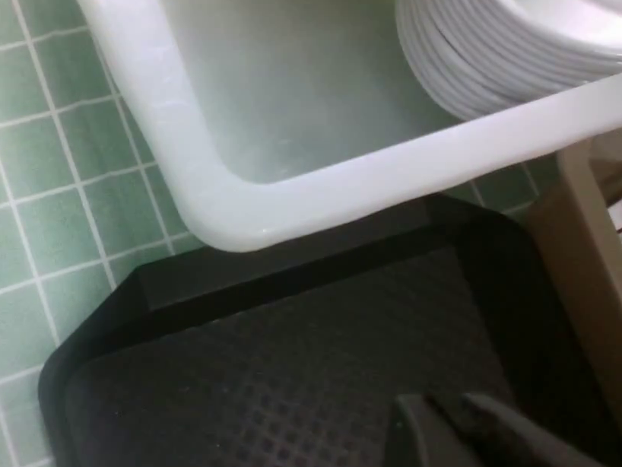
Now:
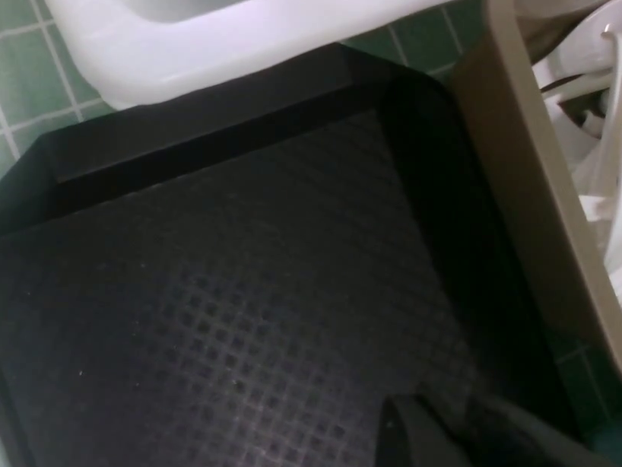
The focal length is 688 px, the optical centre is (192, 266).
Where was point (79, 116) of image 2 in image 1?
[170, 248]
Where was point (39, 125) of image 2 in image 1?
[134, 256]
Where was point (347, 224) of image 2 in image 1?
[427, 356]
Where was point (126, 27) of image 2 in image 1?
[228, 186]
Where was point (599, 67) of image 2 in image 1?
out of view
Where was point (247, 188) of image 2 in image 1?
[327, 318]
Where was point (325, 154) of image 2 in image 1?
[404, 286]
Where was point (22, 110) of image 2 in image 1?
[119, 242]
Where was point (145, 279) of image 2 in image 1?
[227, 404]
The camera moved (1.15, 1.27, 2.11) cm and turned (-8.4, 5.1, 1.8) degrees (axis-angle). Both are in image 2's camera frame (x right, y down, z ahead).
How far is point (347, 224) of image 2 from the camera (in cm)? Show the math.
Match in image 1: (427, 356)
Lens distortion: small
With the camera's turn undone = (427, 356) rotated by (8.4, -5.1, -1.8) degrees = (360, 247)
Disparity in y = 247 − 224 = 23 px
Pixels from centre = 247 − 266 = -19 px
Depth = (focal length × move down − pixels from centre × move ahead) ÷ disparity = (688 × 1.27 − (-19) × 2.11) ÷ 23 = (873.76 − (-40.09)) ÷ 23 = 913.85 ÷ 23 = 39.7 cm
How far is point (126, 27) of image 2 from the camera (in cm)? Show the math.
Match in image 1: (228, 186)
Lens distortion: small
With the camera's turn undone = (228, 186) rotated by (8.4, -5.1, -1.8) degrees = (163, 81)
Disparity in y = 81 − 27 = 54 px
Pixels from centre = 81 − 266 = -185 px
Depth = (focal length × move down − pixels from centre × move ahead) ÷ disparity = (688 × 1.27 − (-185) × 2.11) ÷ 54 = (873.76 − (-390.35)) ÷ 54 = 1264.11 ÷ 54 = 23.4 cm
